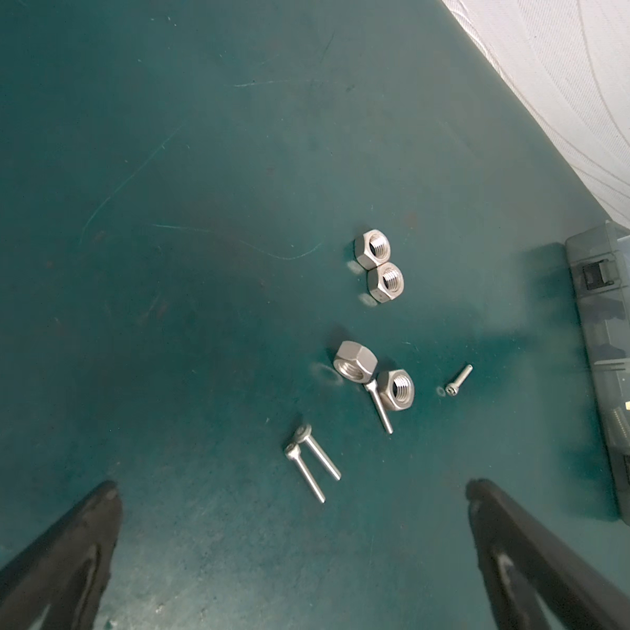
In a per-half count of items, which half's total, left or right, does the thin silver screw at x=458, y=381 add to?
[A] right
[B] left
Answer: A
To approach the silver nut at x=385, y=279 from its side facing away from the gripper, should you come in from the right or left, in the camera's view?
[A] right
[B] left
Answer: A
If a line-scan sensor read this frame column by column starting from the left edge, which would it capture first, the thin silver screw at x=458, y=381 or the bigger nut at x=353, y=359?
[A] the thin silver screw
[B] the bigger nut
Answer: B
